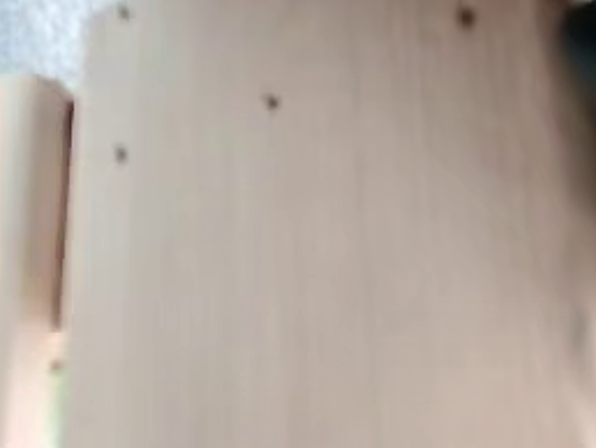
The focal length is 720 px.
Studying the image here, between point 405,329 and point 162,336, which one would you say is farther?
point 162,336

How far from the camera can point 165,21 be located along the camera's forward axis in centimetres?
10.2

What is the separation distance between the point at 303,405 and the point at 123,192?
0.043 metres

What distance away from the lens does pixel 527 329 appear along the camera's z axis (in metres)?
0.056

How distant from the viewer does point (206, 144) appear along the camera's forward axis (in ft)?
0.294

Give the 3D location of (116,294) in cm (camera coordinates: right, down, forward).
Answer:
(-2.2, 0.9, 9.4)

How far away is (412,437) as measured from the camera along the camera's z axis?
6.0cm

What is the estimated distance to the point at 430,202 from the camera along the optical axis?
66mm

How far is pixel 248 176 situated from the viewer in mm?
83

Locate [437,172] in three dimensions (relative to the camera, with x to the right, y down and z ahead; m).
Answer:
(0.013, -0.005, 0.066)

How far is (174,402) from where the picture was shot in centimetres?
8.1

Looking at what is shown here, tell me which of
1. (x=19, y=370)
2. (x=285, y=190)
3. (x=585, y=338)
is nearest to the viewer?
(x=585, y=338)

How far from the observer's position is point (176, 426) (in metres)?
0.080

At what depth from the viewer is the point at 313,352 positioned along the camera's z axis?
70 millimetres

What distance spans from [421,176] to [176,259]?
0.034 m

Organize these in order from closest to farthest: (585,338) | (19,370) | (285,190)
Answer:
1. (585,338)
2. (285,190)
3. (19,370)

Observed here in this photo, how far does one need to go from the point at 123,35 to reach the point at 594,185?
0.073 meters

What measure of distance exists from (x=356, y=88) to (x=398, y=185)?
0.50 inches

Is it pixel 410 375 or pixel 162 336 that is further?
pixel 162 336

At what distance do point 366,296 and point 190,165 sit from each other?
33mm

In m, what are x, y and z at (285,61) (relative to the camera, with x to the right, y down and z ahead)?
(-0.001, -0.018, 0.084)

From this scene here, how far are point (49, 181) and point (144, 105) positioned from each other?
34mm
